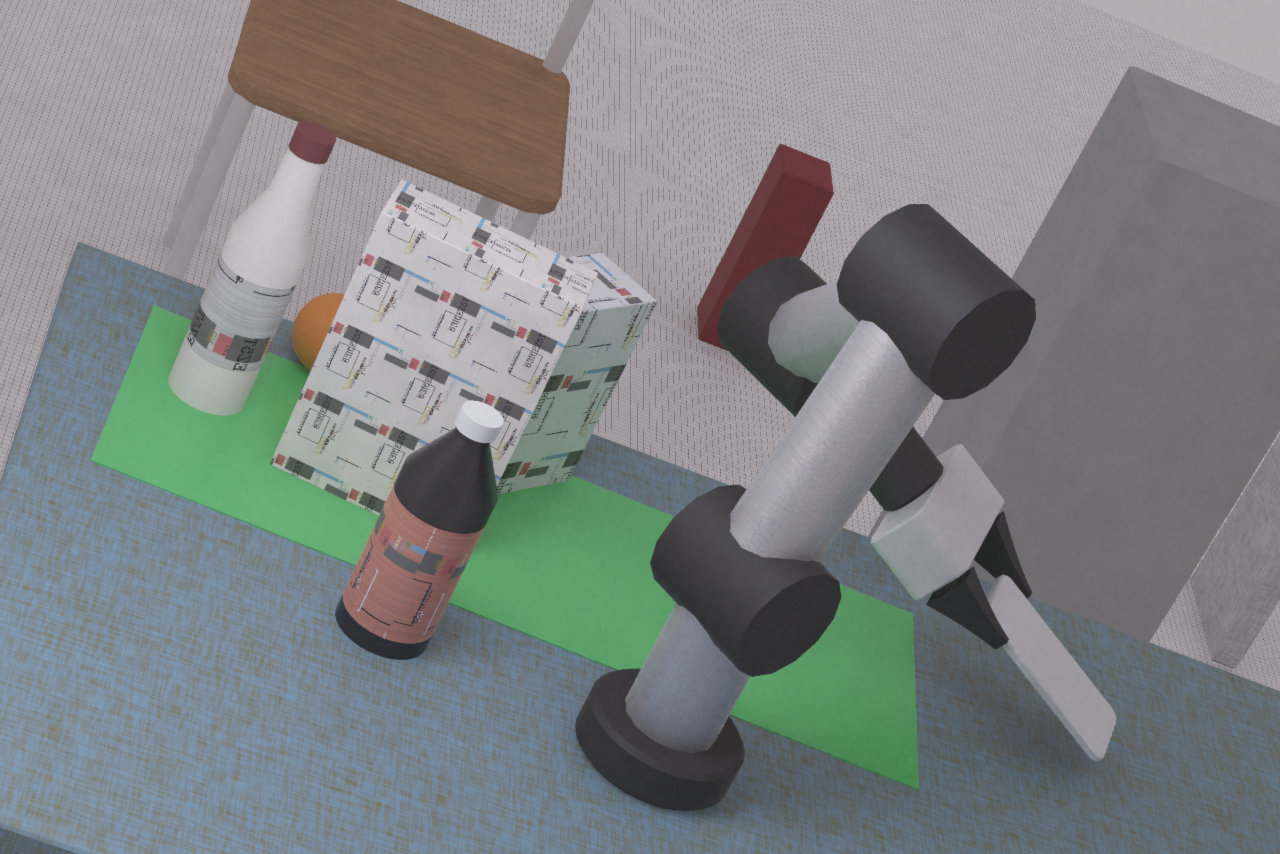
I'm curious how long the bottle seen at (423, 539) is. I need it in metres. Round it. End to end, the bottle seen at (423, 539) spans about 0.2 m.
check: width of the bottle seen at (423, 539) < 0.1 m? yes
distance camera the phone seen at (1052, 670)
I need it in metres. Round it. The z-distance from the camera to the phone seen at (1052, 670) is 2.5 m.
